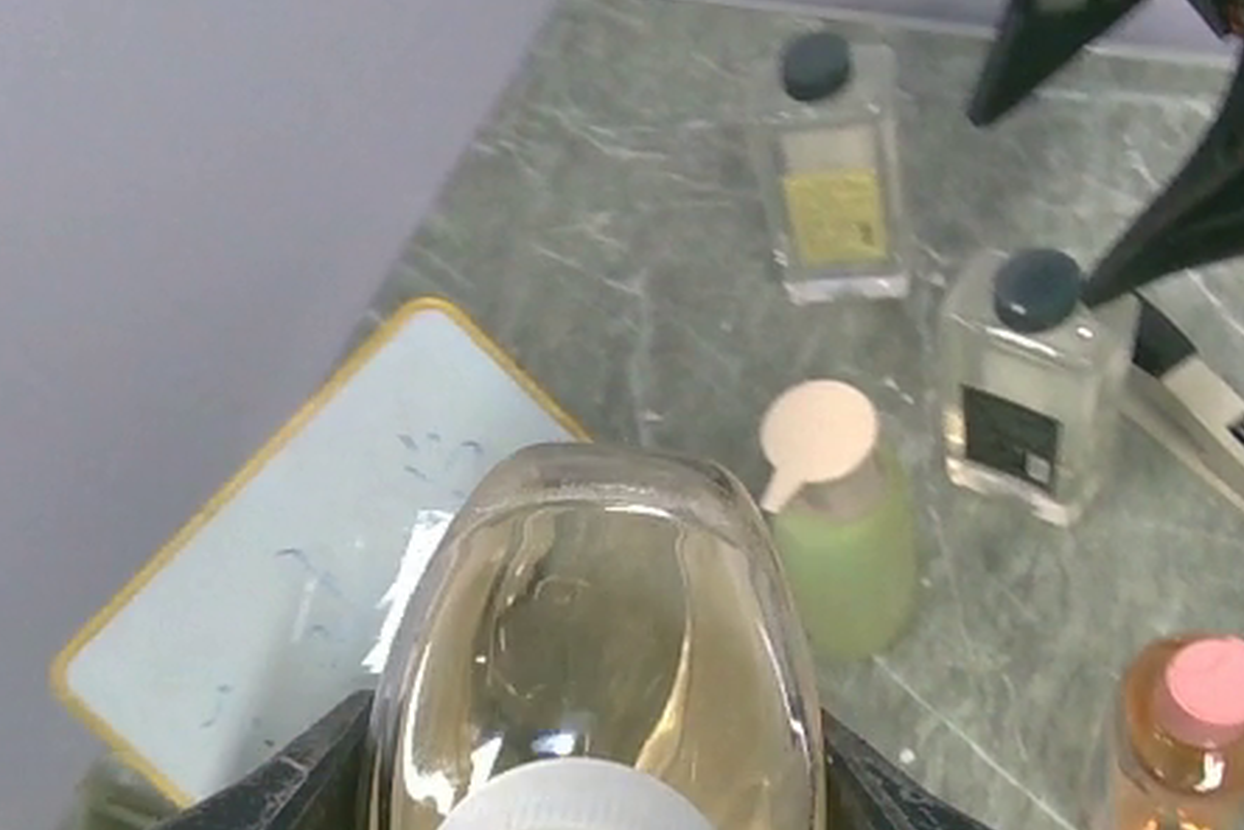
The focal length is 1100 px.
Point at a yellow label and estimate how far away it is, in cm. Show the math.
Pixel: (833, 206)
Edge pixels: (790, 220), (885, 213)
Size in pixels = √((885 - 790)² + (220 - 213)²) = 95 px
Actual size ≈ 5.2 cm
Depth = focal length · actual size / size in pixels = 1100 · 5.2 / 95 = 60.2 cm
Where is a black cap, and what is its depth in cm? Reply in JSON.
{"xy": [1038, 290], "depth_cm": 45.3}
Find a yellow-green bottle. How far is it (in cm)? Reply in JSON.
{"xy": [839, 489], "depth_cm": 45.7}
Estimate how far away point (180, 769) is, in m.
0.592
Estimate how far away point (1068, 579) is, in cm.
58.3
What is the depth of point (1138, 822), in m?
0.420
